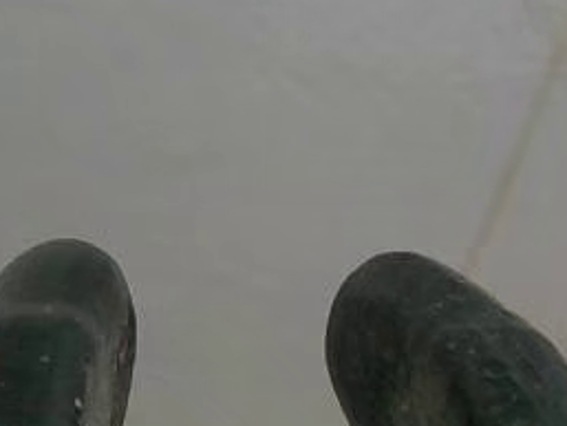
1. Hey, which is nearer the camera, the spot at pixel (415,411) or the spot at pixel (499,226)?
The spot at pixel (415,411) sits closer.
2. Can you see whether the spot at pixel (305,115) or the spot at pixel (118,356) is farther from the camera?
Looks like the spot at pixel (305,115).
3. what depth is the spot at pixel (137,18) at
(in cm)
The depth is 59.4 cm.
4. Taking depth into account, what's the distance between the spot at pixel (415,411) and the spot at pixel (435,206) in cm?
Straight line: 59.1 cm.
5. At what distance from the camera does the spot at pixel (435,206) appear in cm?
The spot at pixel (435,206) sits about 66.6 cm away.
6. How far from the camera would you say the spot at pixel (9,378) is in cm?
It's 6.6 cm away.
